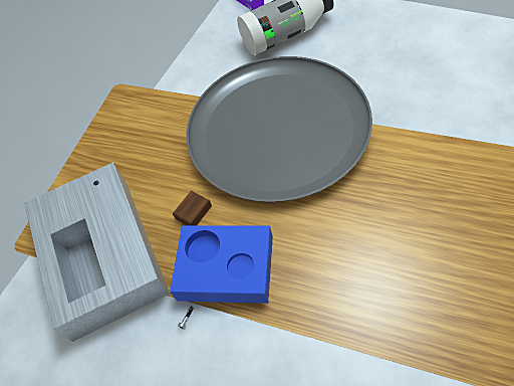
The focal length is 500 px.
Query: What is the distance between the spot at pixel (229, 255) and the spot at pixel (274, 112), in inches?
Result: 7.7 in
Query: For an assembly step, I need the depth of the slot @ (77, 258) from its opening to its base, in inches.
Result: 1.4 in
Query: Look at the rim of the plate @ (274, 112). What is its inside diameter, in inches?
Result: 8.0 in
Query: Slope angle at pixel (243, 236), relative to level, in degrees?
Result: 0°
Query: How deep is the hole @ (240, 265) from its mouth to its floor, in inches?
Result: 0.2 in
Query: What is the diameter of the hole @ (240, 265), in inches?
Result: 1.0 in
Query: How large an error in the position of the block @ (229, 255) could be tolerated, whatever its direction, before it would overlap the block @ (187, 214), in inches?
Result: 0.3 in
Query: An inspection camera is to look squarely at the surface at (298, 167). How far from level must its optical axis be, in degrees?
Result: 90°
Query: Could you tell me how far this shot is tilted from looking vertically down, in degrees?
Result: 34°
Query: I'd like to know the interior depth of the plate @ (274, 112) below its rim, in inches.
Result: 0.4 in
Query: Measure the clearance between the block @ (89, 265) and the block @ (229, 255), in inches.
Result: 0.3 in
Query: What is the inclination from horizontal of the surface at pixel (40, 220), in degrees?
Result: 0°
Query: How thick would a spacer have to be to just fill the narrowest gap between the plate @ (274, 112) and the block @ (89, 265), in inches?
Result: 3.0 in
